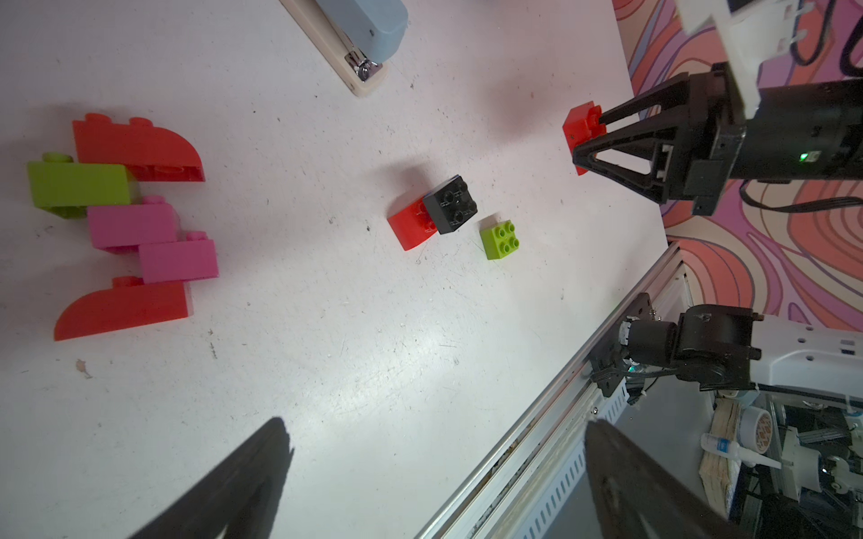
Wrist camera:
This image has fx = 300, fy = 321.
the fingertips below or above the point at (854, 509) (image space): above
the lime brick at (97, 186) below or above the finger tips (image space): above
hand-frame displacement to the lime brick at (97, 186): 16.1 centimetres to the left, 5.5 centimetres up, 8.3 centimetres forward
